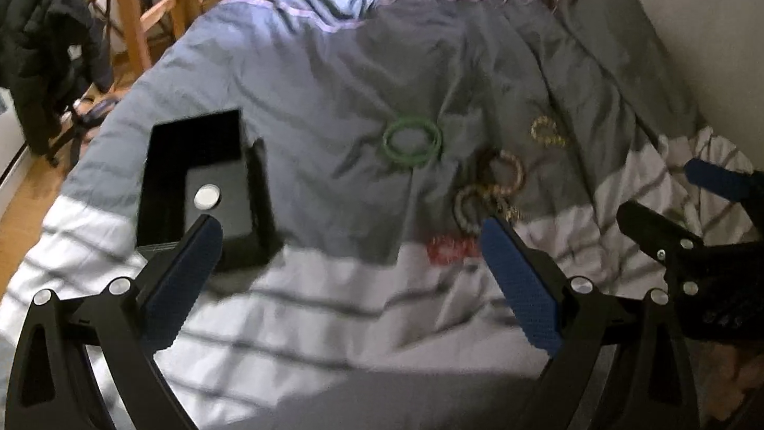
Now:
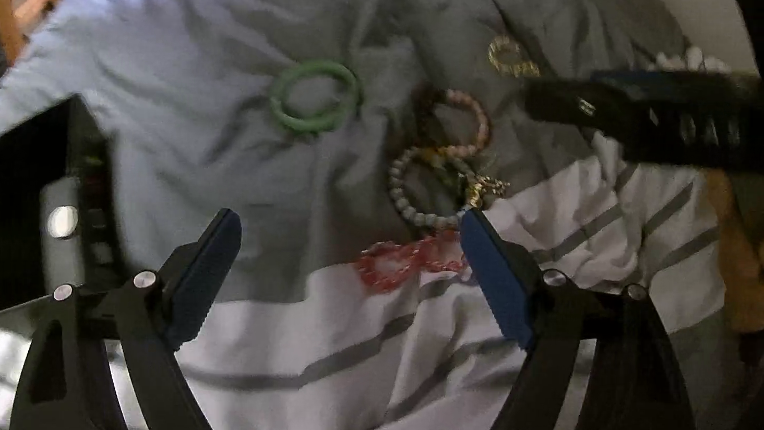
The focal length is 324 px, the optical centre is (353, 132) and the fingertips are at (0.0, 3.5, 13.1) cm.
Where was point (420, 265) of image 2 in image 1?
[464, 254]
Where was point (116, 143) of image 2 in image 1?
[261, 148]
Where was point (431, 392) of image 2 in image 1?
[459, 326]
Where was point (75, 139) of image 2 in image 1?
[242, 142]
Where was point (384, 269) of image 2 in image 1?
[443, 252]
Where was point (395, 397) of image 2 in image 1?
[437, 325]
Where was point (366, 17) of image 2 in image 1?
[452, 89]
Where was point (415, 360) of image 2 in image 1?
[452, 305]
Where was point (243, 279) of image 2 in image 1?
[355, 246]
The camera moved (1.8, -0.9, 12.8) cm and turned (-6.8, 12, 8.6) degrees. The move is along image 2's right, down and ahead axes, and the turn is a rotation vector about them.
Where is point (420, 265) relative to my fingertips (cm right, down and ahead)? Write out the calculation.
Same point in image 1: (464, 254)
Lens distortion: too large to triangulate
Depth by eye ≈ 17.3 cm
Right of the camera ≈ 3.8 cm
Down from the camera ≈ 7.7 cm
Offset = (right, down, depth) - fingertips = (3.8, 7.7, 17.3) - (0.0, 3.5, 13.1) = (3.8, 4.2, 4.2) cm
Between the fingers? no
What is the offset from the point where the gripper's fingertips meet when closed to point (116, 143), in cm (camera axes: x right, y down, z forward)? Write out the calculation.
Same point in image 1: (261, 148)
Lens distortion: too large to triangulate
Depth by eye ≈ 22.1 cm
Right of the camera ≈ -20.2 cm
Down from the camera ≈ 1.0 cm
Offset = (right, down, depth) - fingertips = (-20.2, 1.0, 22.1) - (0.0, 3.5, 13.1) = (-20.2, -2.5, 9.0) cm
Between the fingers? no
